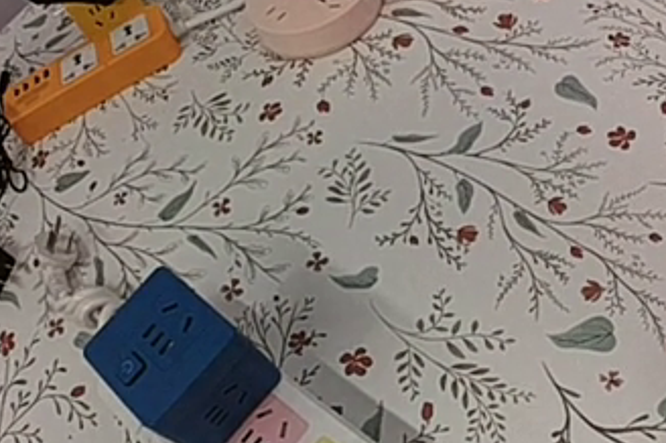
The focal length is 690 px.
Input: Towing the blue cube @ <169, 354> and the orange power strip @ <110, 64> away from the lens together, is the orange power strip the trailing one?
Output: no
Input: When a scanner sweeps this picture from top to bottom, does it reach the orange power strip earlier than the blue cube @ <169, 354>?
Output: yes
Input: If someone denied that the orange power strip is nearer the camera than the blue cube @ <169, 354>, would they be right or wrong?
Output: right
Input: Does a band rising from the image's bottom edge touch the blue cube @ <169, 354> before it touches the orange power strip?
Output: yes
